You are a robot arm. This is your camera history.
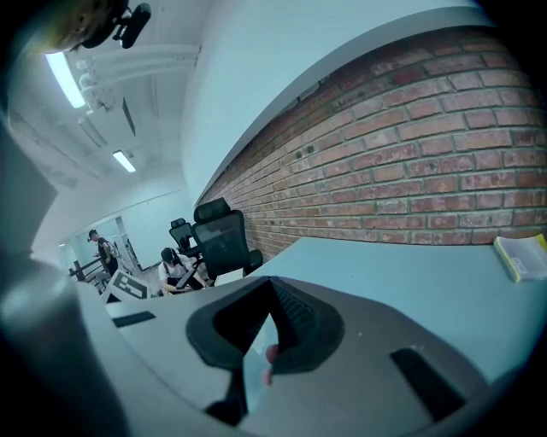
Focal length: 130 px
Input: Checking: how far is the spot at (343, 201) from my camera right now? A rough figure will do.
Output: ~0.50 meters
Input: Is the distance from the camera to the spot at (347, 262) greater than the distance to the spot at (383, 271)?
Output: Yep
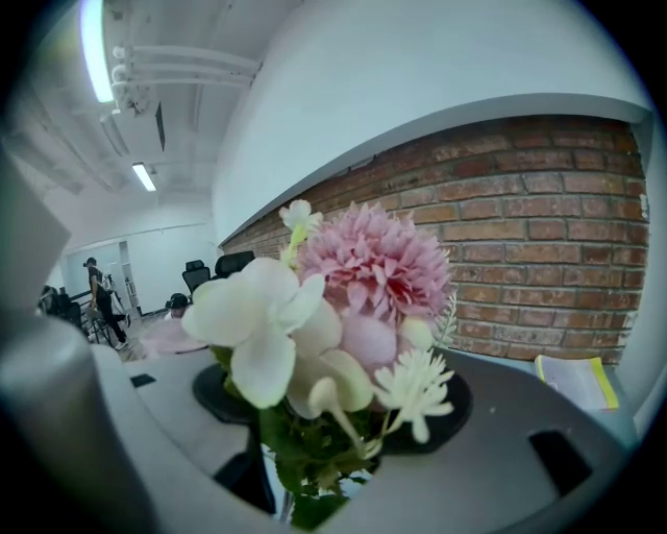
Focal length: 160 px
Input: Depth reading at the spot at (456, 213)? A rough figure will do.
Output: ~0.36 meters
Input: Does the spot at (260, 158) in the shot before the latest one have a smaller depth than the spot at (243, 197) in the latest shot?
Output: Yep
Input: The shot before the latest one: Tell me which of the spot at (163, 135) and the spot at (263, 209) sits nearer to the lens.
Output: The spot at (263, 209)
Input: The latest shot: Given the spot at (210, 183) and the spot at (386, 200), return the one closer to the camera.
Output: The spot at (386, 200)
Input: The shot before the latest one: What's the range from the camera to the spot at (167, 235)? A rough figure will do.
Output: ~3.31 meters
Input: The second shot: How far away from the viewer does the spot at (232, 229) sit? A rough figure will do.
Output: ~1.77 meters
